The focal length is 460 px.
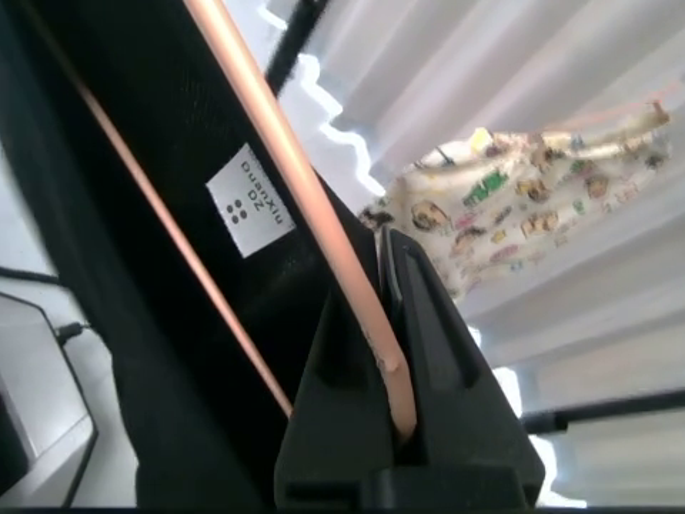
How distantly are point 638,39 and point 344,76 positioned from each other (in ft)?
2.89

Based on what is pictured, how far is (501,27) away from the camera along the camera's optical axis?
42.89 inches

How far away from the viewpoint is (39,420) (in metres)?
0.72

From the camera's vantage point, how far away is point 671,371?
1.06 metres

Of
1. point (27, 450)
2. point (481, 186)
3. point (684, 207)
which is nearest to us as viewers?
point (481, 186)

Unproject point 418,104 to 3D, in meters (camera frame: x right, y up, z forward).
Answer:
(0.223, 0.446, 1.350)

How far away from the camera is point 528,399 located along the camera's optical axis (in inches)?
54.82

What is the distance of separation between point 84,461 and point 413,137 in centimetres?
115.4

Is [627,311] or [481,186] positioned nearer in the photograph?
[481,186]

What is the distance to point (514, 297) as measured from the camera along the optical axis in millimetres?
1316

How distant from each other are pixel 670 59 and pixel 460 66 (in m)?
0.48

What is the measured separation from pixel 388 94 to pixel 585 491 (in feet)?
4.41

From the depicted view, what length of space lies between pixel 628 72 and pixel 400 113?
637 mm

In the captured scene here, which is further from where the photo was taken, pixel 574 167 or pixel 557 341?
pixel 557 341

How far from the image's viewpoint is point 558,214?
0.59 meters

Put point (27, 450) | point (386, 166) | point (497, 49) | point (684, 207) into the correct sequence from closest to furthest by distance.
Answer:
point (27, 450) < point (684, 207) < point (497, 49) < point (386, 166)

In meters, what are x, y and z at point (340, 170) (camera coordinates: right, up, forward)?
(-0.008, 0.300, 1.603)

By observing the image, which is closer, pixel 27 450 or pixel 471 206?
pixel 471 206

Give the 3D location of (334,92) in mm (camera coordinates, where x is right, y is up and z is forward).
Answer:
(-28, 573, 1596)

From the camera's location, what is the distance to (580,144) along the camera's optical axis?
47.5 cm

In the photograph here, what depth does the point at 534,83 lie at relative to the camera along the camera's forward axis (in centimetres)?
107.6

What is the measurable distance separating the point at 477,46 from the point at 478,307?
0.74 meters

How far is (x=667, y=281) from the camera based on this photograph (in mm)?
1002
